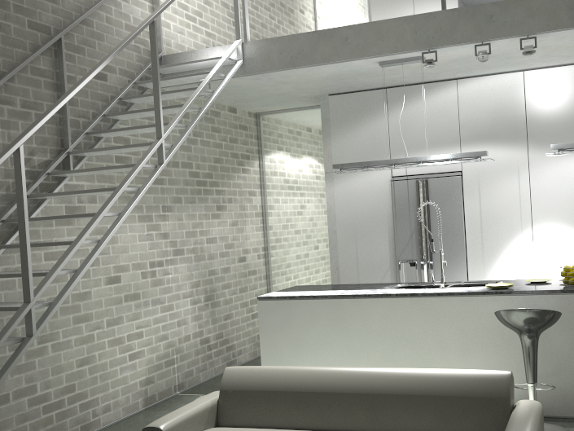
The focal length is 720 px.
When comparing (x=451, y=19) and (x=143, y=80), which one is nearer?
(x=451, y=19)

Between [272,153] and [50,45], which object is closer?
[50,45]

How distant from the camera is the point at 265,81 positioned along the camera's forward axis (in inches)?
280

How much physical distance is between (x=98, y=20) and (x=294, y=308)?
2.98 meters

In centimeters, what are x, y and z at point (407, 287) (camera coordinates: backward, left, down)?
(-657, -111, 66)

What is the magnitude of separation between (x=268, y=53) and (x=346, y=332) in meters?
2.63

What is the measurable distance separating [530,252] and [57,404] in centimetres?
465

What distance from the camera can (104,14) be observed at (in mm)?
6417

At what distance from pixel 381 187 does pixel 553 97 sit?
1.98 metres

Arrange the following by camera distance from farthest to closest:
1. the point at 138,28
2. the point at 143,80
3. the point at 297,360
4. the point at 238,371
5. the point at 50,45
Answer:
the point at 143,80 > the point at 297,360 > the point at 50,45 > the point at 138,28 > the point at 238,371

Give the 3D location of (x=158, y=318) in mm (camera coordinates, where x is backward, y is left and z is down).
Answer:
(-6858, 1211, 970)

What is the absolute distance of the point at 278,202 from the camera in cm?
901

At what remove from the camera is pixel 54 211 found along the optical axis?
18.6ft

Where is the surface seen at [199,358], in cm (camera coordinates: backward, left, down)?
(-748, 91, 147)

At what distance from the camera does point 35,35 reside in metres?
5.62

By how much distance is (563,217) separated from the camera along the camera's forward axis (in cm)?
707

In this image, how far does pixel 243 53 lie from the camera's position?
22.2ft

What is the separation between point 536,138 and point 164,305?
4.03 metres

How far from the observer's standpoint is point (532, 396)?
4.98 meters

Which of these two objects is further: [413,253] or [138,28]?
[413,253]

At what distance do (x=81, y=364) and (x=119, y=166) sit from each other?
1694 millimetres

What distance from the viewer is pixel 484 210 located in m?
7.37

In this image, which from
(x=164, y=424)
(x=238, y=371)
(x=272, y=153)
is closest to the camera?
(x=164, y=424)
